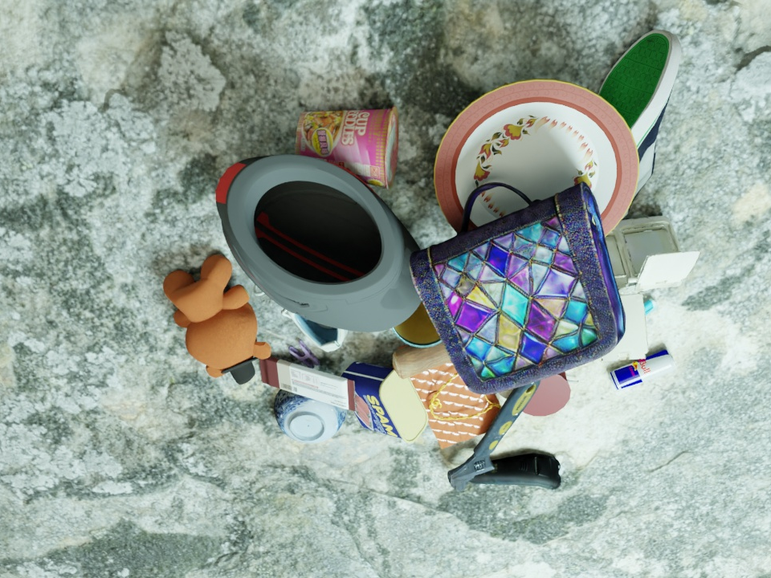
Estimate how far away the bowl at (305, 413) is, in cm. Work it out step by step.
Edge pixels: (273, 403), (342, 424)
Actual span parallel to the image plane ≈ 10.8 cm
Span in the image = √((342 − 273)² + (424 − 403)²) = 72 px
Focal length ≈ 740 px
Distance from the camera = focal length × actual span ÷ span in the image = 740 × 10.8 ÷ 72 = 111.0 cm
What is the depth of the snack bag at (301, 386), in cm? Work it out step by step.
Edge pixels: (259, 367), (353, 396)
Actual span parallel to the image plane ≈ 14.1 cm
Span in the image = √((353 − 259)² + (396 − 367)²) = 98 px
Distance from the camera = focal length × actual span ÷ span in the image = 740 × 14.1 ÷ 98 = 106.5 cm
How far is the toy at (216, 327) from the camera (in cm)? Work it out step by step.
Edge pixels: (203, 261), (252, 377)
Actual span parallel to the image plane ≈ 16.9 cm
Span in the image = √((252 − 203)² + (377 − 261)²) = 126 px
Distance from the camera = focal length × actual span ÷ span in the image = 740 × 16.9 ÷ 126 = 99.3 cm
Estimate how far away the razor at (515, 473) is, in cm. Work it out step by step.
Edge pixels: (472, 479), (560, 485)
Actual span parallel to the image plane ≈ 14.1 cm
Span in the image = √((560 − 472)² + (485 − 479)²) = 88 px
Distance from the camera = focal length × actual span ÷ span in the image = 740 × 14.1 ÷ 88 = 118.6 cm
